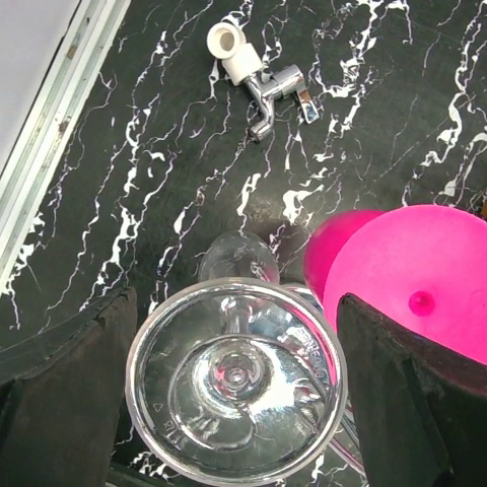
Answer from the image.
Is the fingertip distance to the small tap fitting at (230,48) shorter than 840 mm?
Answer:
Yes.
